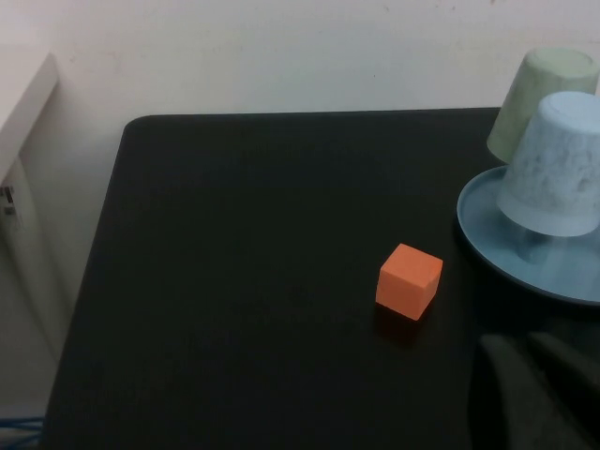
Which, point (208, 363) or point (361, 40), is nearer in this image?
point (208, 363)

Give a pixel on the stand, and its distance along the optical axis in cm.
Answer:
(487, 244), 50.3 cm

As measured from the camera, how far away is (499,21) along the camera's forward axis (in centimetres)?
65.3

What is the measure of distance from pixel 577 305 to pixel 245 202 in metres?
0.30

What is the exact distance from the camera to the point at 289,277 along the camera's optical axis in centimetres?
47.3

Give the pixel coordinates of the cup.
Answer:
[539,98]

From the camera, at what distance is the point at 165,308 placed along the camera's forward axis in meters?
0.44

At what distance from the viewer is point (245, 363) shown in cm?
40.4

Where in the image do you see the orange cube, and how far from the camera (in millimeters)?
[411, 281], 424 millimeters

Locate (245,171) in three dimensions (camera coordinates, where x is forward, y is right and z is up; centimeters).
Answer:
(59.6, -6.0, 6.2)

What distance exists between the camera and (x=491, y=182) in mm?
574

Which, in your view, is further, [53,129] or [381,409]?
[53,129]

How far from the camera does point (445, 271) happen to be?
0.48 m

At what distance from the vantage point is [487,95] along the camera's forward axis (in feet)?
2.34

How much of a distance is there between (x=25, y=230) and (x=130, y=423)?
0.39m

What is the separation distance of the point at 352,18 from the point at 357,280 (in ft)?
1.06

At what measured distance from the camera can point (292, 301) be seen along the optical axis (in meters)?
0.45

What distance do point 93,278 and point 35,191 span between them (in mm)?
339

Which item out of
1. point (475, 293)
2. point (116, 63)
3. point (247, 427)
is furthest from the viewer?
point (116, 63)

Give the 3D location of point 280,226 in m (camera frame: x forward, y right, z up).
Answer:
(0.525, -0.020, 0.004)
